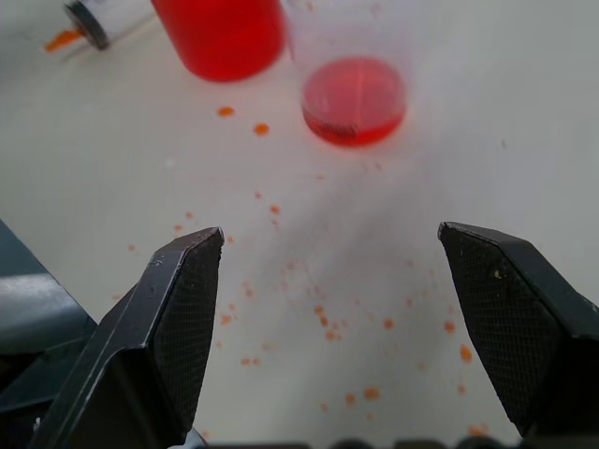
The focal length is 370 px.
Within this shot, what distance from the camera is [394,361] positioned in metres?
0.16

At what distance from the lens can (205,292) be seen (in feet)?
0.28

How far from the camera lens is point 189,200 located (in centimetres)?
22.6

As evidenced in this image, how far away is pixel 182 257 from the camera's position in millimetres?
75

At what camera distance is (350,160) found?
0.22 m

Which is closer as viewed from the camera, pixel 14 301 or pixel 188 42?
pixel 188 42

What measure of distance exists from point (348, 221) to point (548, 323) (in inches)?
5.66

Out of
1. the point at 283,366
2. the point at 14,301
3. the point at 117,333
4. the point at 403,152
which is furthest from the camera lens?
the point at 14,301

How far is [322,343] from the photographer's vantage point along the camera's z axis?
0.565 ft

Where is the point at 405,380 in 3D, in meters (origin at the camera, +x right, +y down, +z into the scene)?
(0.047, 0.067, 0.158)

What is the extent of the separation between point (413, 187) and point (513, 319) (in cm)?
14.5

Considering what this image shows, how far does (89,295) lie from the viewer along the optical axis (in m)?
0.20

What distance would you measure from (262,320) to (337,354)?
0.04 metres

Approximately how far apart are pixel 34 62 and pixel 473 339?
0.40 metres

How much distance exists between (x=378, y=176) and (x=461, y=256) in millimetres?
129

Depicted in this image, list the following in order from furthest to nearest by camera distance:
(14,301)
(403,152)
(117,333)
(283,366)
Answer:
(14,301) → (403,152) → (283,366) → (117,333)

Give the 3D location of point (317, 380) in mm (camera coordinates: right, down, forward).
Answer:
(10, 69, 164)

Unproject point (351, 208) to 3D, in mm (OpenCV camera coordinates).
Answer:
(31, -9, 207)

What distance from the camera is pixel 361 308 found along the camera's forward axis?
0.18 m

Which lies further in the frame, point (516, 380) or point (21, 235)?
point (21, 235)

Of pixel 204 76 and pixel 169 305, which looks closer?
pixel 169 305

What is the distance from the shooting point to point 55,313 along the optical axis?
41.1cm
